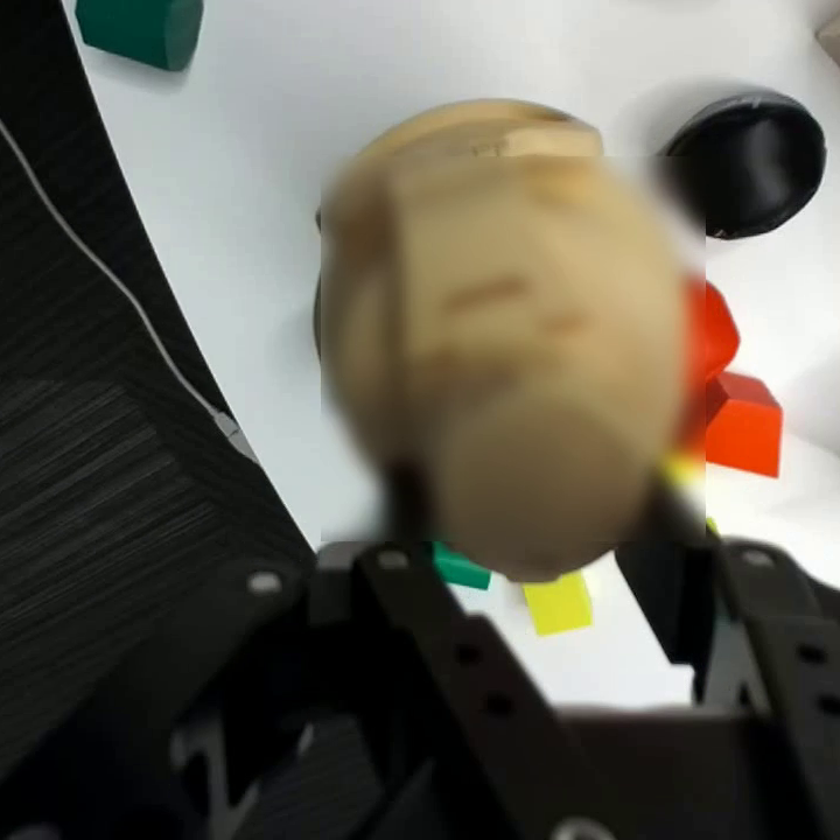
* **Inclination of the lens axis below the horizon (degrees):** 68
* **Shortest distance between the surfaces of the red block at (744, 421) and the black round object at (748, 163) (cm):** 6.9
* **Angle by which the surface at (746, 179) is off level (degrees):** 8
